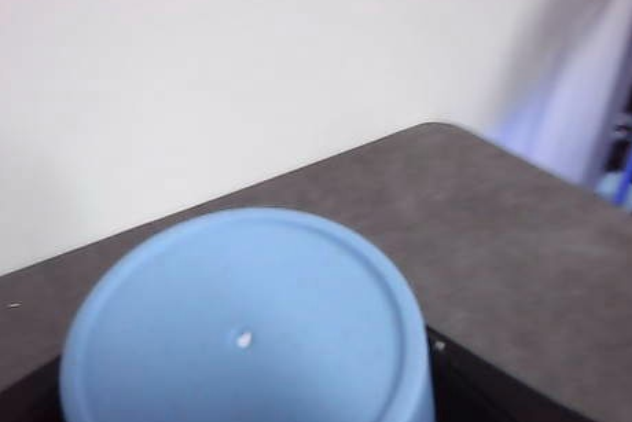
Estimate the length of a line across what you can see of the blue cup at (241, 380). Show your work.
True size ≈ 5.5 cm
Opposite edges: (61, 380), (429, 380)
Size in pixels = 429 - 61 = 368 px
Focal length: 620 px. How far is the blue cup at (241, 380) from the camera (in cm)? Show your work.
Distance = focal length * true size / size in pixels = 620 * 5.5 / 368 = 9.3 cm
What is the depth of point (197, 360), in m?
0.095
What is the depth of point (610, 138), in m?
1.421
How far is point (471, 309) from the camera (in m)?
0.715
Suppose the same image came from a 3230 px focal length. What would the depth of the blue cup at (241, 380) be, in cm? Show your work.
Distance = focal length * true size / size in pixels = 3230 * 5.5 / 368 = 48.3 cm
